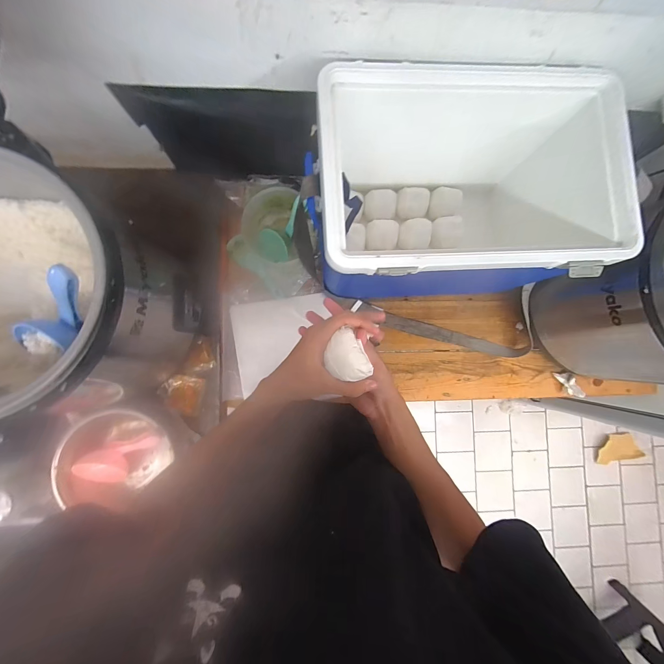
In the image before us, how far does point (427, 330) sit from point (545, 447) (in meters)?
1.193

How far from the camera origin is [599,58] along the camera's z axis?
455 mm

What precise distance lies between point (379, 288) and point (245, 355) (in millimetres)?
369

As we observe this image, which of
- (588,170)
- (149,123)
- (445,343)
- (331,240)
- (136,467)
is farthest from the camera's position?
(445,343)

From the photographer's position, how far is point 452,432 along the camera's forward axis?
1435 mm

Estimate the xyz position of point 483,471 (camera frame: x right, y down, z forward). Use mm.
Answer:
(746, 684, 1434)

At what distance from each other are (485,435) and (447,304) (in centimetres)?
98.7

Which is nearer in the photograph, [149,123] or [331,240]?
[331,240]

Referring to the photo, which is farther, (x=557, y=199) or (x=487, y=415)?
(x=487, y=415)

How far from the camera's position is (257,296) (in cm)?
72.6

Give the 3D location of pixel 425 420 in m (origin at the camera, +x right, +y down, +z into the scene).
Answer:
(0.462, 0.434, 1.433)

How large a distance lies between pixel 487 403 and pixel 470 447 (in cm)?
23.0

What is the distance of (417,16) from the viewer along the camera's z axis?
412 millimetres

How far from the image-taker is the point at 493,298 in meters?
0.783

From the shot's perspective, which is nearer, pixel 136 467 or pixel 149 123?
pixel 149 123

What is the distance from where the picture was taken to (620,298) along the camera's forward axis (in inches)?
20.86

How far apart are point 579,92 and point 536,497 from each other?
1.663m

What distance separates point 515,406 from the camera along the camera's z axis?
143.6cm

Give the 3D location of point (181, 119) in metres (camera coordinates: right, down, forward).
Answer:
(-0.302, -0.425, 0.583)

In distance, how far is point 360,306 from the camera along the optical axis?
2.333ft

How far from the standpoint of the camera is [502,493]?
56.67 inches

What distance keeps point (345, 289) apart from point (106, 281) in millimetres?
443

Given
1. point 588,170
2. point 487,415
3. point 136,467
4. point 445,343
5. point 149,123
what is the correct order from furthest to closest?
point 487,415 > point 445,343 > point 136,467 > point 149,123 > point 588,170
